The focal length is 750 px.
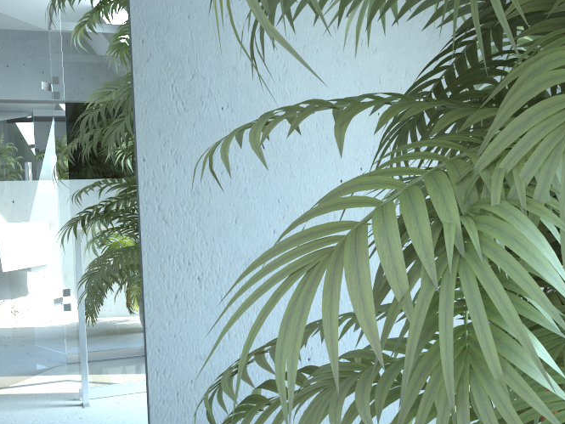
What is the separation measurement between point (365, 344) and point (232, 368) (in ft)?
3.45

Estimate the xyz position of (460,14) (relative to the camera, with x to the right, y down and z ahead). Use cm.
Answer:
(23, -26, 98)

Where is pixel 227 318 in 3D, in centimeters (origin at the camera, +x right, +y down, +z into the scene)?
(-13, 25, 174)

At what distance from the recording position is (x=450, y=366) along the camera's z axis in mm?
466

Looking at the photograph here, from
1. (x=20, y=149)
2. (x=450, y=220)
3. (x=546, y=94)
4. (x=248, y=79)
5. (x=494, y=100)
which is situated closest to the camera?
(x=450, y=220)

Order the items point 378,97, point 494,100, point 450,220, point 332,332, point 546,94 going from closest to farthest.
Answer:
point 332,332 < point 450,220 < point 378,97 < point 494,100 < point 546,94

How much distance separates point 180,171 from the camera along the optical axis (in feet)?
5.61

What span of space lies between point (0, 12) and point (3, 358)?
72 cm

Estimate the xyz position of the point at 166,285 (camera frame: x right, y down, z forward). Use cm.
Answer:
(-26, 16, 170)

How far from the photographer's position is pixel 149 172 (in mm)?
1688

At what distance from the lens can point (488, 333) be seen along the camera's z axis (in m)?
0.47

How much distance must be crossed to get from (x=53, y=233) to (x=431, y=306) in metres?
1.24

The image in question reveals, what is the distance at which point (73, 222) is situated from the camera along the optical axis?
1652mm

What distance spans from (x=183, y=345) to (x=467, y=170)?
124 centimetres

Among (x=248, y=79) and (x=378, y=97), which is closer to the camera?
(x=378, y=97)

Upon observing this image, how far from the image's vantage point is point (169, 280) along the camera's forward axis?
170cm

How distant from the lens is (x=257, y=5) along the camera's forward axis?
47 cm

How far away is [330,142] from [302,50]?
226 mm

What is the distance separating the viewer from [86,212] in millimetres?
1660

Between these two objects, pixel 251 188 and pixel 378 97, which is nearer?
pixel 378 97

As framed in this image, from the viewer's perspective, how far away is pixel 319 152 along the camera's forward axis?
1.82m

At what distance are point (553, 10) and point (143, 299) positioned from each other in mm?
1196
